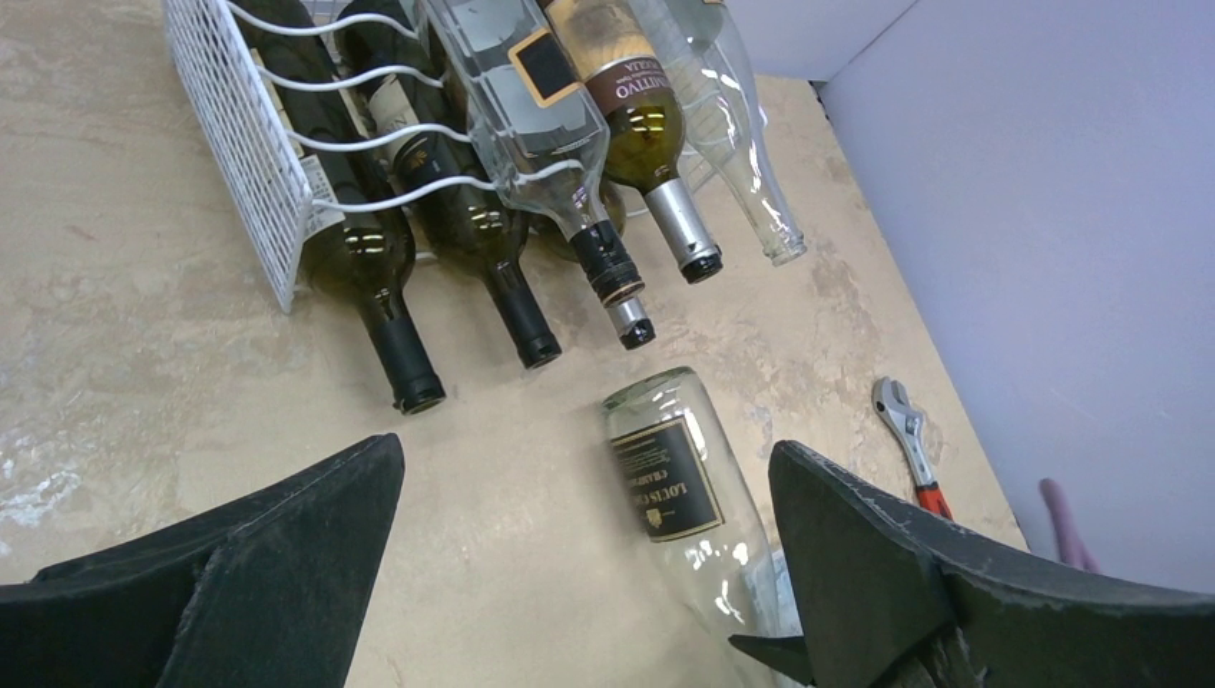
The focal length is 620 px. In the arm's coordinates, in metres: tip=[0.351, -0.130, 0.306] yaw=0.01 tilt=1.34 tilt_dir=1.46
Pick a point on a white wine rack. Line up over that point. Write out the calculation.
White wine rack: pixel (225, 82)
Where the gripper would land: (371, 574)
Gap right in the picture ≈ -0.136 m
Gap up in the picture ≈ 0.229 m
Picture right, in the arm's axes = (cos(yaw), sin(yaw)) = (cos(0.01), sin(0.01)) = (1.000, 0.010)
Picture up, in the arm's axes = (-sin(yaw), cos(yaw)) = (-0.010, 1.000)
Move = gap right × picture right + gap up × picture up = -0.136 × (1.000, 0.010) + 0.229 × (-0.010, 1.000) = (-0.138, 0.228) m
New position = tip + move = (0.351, -0.130) + (-0.138, 0.228) = (0.213, 0.098) m
Length of the move = √((-0.138)² + 0.228²) = 0.267 m
Already lined up (within 0.02 m)? 0.267 ≥ 0.02, so no
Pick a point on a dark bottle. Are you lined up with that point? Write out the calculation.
Dark bottle: pixel (356, 261)
Where the gripper would land: (371, 574)
Gap right in the picture ≈ -0.050 m
Gap up in the picture ≈ 0.170 m
Picture right, in the arm's axes = (cos(yaw), sin(yaw)) = (cos(0.01), sin(0.01)) = (1.000, 0.010)
Picture up, in the arm's axes = (-sin(yaw), cos(yaw)) = (-0.010, 1.000)
Move = gap right × picture right + gap up × picture up = -0.050 × (1.000, 0.010) + 0.170 × (-0.010, 1.000) = (-0.052, 0.170) m
New position = tip + move = (0.351, -0.130) + (-0.052, 0.170) = (0.299, 0.040) m
Length of the move = √((-0.052)² + 0.170²) = 0.178 m
Lined up (within 0.02 m)? 0.178 ≥ 0.02, so no
